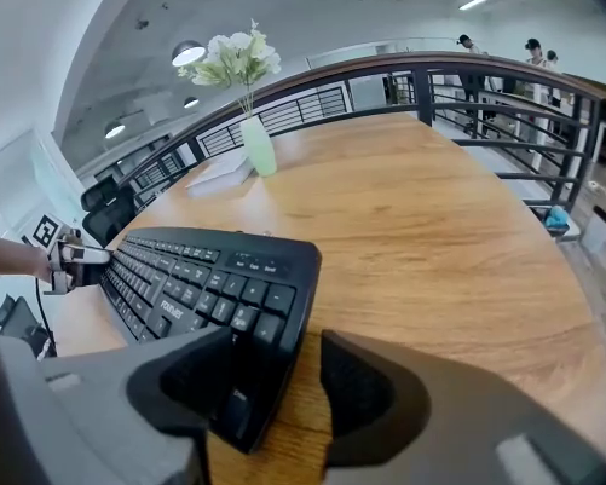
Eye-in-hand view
- Compute the depth of the spot at pixel column 266, row 328 in camera coordinates. Use mm. Tell me briefly.
- Estimated at 97 mm.
- How far are the spot at pixel column 223, row 92 and the keyboard at column 207, row 282 from each other in mm? Tell me briefly.
- About 6565 mm.
- If I'm looking through this camera, how far away is the keyboard at column 207, row 282 in mm? Tell me briefly.
- It's 115 mm away.
- Assess if the spot at pixel column 259, row 152 is at a larger distance from the camera than the spot at pixel column 184, row 247.
- Yes.
- depth of the spot at pixel column 413, row 261
Use mm. Tell me briefly.
- It's about 153 mm away.
- depth from camera for the spot at pixel column 347, row 167
Use mm. Tell me briefly.
- That's 319 mm.
- Estimate the distance between the camera and the spot at pixel column 223, row 92. Use mm. Tell me briefly.
- The depth is 4235 mm.
- Judging from the image, how far is the spot at pixel column 184, row 247 from the spot at pixel column 413, row 261 in mm? Tell me briefly.
- 200 mm
